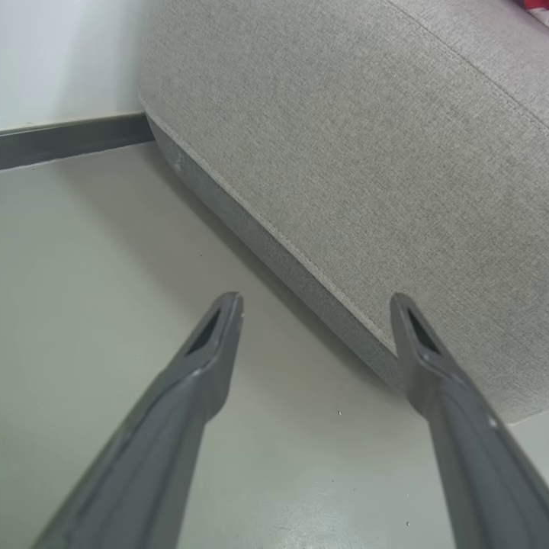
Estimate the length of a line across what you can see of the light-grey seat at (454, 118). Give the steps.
Actual size ≈ 32.8 cm
Endpoints: (290, 285), (545, 28)
Size in pixels = sqrt((545 - 290)^2 + (285 - 28)^2) = 362 px
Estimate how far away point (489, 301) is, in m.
0.282
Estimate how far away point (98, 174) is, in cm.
46.3
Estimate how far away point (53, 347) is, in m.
0.329
